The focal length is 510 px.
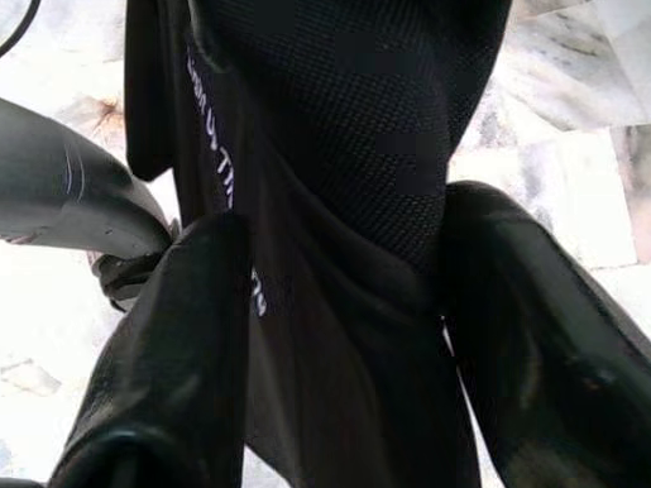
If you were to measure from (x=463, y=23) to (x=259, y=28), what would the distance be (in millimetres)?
28

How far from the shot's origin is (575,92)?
1.151 metres

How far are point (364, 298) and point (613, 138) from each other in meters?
1.221

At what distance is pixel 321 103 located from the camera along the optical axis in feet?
0.232

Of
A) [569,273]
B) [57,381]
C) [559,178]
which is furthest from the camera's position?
[559,178]

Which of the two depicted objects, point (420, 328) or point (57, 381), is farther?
point (57, 381)

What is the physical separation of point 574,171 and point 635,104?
24.2 centimetres

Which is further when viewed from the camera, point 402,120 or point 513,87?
point 513,87

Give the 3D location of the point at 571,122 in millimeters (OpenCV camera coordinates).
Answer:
(522, -259, 1121)

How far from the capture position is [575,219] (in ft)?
3.397

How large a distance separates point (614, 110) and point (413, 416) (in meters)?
1.269

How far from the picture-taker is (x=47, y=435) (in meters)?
0.800

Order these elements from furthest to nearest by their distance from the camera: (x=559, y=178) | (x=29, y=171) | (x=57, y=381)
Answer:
(x=559, y=178) → (x=57, y=381) → (x=29, y=171)

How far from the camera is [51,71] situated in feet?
3.387

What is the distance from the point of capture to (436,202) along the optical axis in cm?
7.6

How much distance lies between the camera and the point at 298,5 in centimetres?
6.8

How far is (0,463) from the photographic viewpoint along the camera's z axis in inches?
30.81

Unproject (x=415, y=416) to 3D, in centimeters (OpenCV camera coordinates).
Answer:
(1.3, 2.6, 7.7)

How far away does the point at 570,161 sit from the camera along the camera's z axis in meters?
1.083

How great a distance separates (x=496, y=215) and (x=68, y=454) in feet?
0.219

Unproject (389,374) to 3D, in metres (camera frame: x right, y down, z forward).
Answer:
(0.009, 0.019, 0.077)

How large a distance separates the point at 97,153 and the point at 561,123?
102.4 cm
